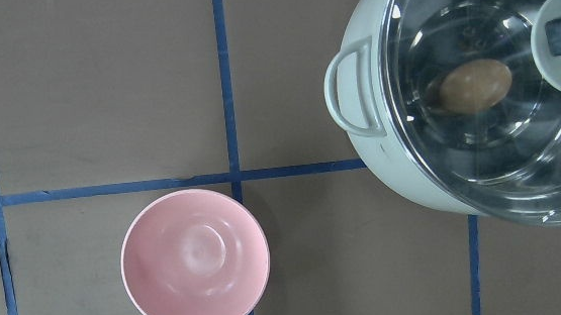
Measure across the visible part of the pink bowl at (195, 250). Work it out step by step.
Real span ≈ 13.4 cm
Opposite edges: (121, 261), (269, 261)
Apparent span = 269 - 121 = 148 px
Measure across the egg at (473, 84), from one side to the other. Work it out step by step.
Real span ≈ 4.2 cm
Opposite edges: (465, 64), (484, 110)
Apparent span = √((484 - 465)² + (110 - 64)²) = 50 px
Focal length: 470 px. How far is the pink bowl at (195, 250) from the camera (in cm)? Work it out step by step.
Depth = focal length · real span / apparent span = 470 · 13.4 / 148 = 42.6 cm
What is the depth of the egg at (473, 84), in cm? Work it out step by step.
Depth = focal length · real span / apparent span = 470 · 4.2 / 50 = 39.5 cm
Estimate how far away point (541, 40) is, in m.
0.296
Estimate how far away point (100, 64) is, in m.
0.451
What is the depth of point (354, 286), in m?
0.484
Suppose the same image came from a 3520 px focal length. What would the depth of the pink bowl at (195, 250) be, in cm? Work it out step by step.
Depth = focal length · real span / apparent span = 3520 · 13.4 / 148 = 318.7 cm
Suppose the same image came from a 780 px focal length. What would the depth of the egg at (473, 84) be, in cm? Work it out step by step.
Depth = focal length · real span / apparent span = 780 · 4.2 / 50 = 65.5 cm
